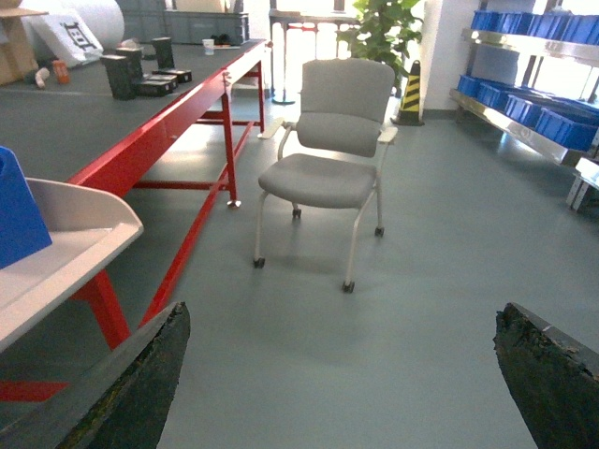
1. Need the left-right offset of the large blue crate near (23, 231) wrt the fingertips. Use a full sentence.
The side-to-side move that centers the gripper on the large blue crate near (23, 231) is 9.2 inches left.
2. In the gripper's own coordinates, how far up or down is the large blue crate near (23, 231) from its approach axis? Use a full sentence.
The gripper's vertical error to the large blue crate near (23, 231), expressed in its own frame, is 2.9 inches down.
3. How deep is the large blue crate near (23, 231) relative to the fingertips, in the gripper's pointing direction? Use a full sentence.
The along-axis distance from the fingertips to the large blue crate near (23, 231) works out to 6.8 inches.
